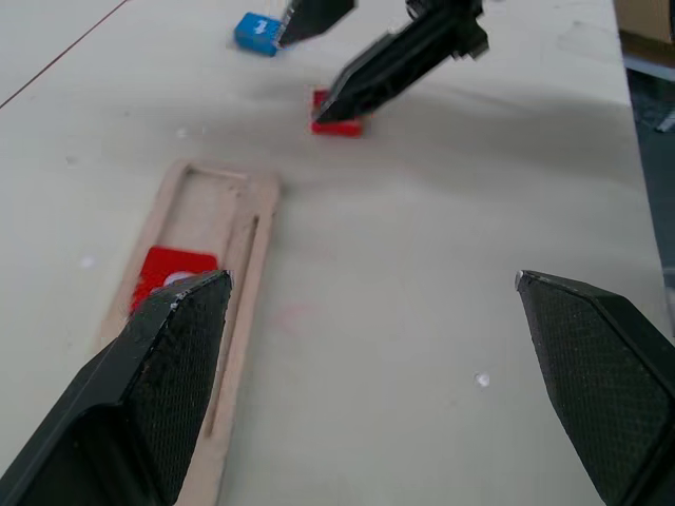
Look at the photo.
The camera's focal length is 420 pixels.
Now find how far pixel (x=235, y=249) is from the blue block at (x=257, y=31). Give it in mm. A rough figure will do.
176 millimetres.
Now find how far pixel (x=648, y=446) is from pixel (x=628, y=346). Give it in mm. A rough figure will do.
14 millimetres.
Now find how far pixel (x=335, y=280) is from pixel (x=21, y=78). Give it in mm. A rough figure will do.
234 millimetres.
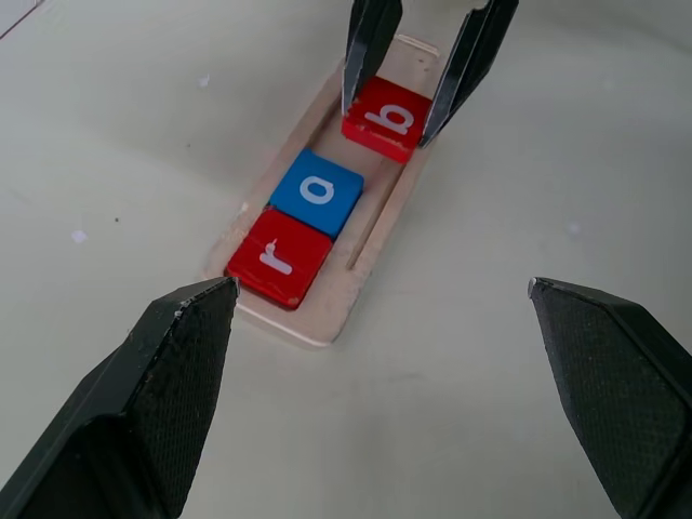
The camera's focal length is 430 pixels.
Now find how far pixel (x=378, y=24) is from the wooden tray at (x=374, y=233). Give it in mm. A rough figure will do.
81 millimetres.
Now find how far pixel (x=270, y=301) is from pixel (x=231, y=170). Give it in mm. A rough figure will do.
66 millimetres.
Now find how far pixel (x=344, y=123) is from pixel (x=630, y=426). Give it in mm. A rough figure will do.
136 millimetres.
